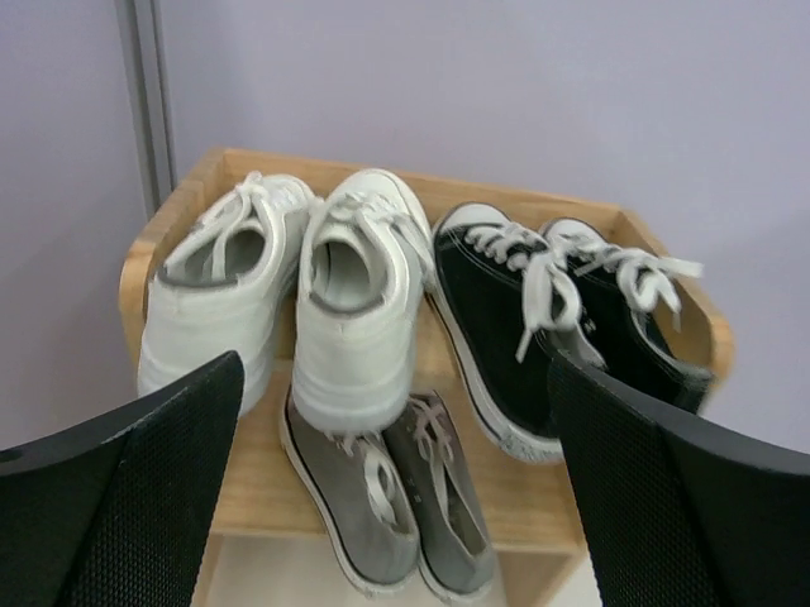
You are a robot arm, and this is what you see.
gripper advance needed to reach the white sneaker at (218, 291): 6.9cm.
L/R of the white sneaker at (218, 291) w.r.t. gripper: Left.
